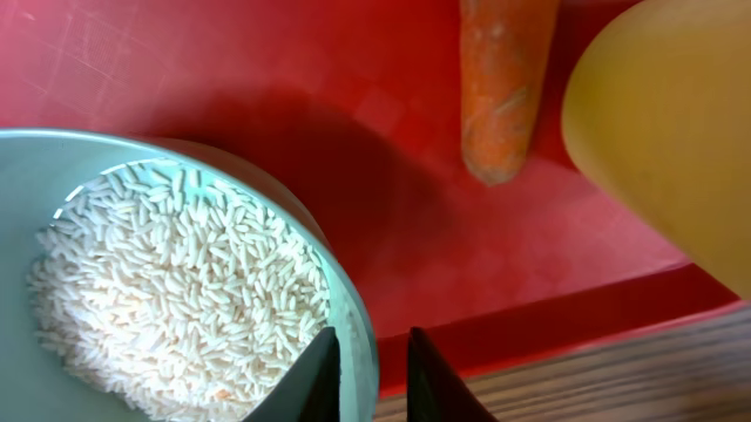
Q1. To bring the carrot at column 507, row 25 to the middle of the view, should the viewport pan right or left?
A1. Right

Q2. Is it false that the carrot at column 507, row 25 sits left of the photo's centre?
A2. Yes

